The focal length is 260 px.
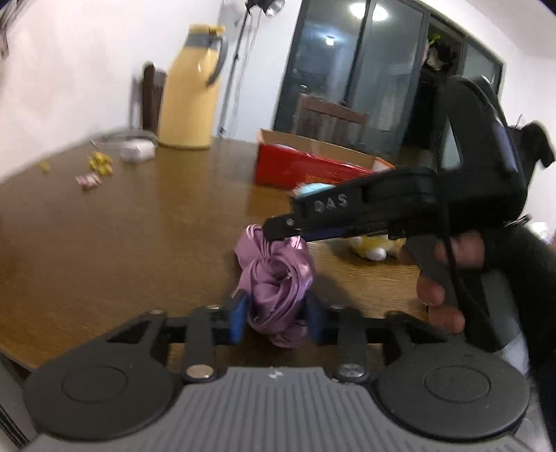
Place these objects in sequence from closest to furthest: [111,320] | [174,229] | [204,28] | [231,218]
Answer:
[111,320], [174,229], [231,218], [204,28]

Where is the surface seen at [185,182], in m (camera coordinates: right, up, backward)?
(-0.143, 0.078, -0.383)

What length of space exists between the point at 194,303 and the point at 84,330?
0.087m

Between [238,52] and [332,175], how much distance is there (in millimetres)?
1633

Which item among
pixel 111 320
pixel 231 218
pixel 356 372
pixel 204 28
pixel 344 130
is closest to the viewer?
pixel 356 372

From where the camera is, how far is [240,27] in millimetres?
1512

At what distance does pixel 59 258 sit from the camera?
0.572 feet

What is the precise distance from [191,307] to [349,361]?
0.463ft

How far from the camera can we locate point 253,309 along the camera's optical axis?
140 millimetres

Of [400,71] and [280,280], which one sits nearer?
[280,280]

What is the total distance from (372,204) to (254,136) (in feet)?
6.772

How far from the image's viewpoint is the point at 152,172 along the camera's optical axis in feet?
1.303

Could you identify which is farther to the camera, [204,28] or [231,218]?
[204,28]

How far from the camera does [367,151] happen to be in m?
2.287

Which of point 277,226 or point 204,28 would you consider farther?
point 204,28

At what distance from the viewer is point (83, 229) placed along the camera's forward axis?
0.220m

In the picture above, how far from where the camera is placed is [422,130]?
8.390 ft

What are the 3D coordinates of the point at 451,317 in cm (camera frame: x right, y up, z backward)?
(9.7, -4.7, -11.4)

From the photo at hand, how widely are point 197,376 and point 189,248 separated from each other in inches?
7.71

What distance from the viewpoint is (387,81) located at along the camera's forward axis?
1.916 m

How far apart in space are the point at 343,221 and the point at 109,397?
12.0cm

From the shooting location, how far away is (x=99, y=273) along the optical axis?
178mm

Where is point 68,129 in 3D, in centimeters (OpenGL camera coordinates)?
(-51.5, 25.5, -45.0)
